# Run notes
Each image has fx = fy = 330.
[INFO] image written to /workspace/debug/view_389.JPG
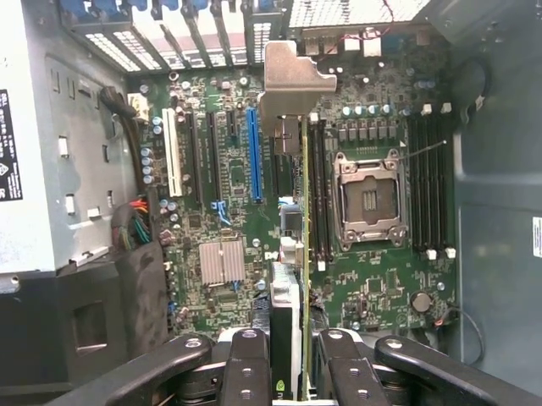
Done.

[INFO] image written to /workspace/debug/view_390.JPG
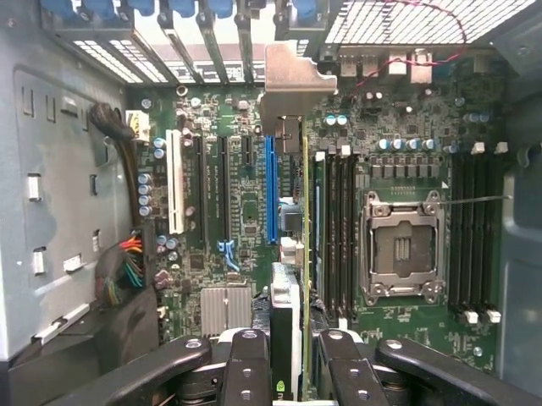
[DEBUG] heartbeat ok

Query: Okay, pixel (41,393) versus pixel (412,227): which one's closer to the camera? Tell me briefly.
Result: Pixel (41,393), by the look of it.
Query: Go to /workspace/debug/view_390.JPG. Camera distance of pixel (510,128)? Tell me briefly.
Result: Estimated at 283 mm.
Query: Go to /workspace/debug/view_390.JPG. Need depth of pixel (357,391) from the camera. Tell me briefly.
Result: About 76 mm.
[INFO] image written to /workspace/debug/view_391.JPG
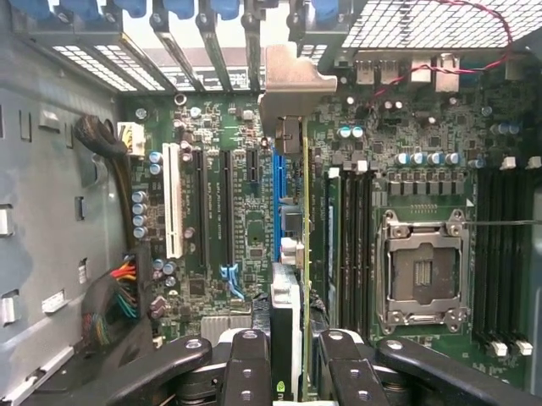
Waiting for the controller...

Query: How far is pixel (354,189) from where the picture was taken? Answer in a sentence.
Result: Its depth is about 258 mm.
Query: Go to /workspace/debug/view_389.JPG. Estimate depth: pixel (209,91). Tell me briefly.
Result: 336 mm.
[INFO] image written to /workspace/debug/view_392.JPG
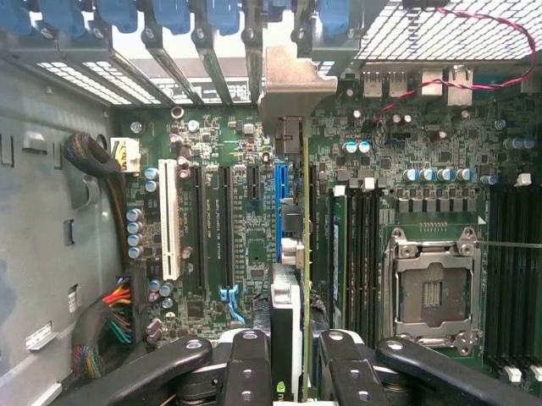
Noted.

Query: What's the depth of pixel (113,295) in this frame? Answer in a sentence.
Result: It's 212 mm away.
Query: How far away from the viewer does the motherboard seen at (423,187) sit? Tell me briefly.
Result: Looks like 251 mm.
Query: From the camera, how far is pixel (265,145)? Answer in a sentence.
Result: That's 245 mm.
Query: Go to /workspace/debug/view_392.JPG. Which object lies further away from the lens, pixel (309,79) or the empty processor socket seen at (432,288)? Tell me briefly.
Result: The empty processor socket seen at (432,288), I'd say.
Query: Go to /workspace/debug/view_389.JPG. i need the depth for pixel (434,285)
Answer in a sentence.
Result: The depth is 358 mm.
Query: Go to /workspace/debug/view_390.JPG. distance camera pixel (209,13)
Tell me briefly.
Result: Depth: 172 mm.
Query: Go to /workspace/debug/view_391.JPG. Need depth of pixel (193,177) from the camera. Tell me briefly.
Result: About 258 mm.
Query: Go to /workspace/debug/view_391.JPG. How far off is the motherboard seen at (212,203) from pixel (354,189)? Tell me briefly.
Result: Close to 111 mm.
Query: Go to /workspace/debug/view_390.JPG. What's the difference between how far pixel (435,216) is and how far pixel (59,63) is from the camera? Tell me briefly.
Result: 102 mm.
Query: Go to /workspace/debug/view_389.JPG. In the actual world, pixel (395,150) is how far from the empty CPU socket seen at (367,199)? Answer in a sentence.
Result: The distance is about 58 mm.
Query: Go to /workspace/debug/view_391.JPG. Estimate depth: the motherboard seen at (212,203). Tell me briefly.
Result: 261 mm from the camera.
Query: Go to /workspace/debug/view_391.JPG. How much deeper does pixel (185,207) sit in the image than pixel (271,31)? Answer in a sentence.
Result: It's 106 mm farther away.
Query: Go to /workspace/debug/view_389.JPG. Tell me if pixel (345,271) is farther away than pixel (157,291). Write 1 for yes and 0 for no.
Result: 1
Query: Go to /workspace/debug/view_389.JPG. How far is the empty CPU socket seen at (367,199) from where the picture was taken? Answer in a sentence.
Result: The depth is 346 mm.
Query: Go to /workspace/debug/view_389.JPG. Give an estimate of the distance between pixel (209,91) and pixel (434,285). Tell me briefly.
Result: Somewhere around 314 mm.
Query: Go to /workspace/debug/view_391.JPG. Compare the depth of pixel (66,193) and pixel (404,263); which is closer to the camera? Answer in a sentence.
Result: Pixel (66,193) is nearer the lens.
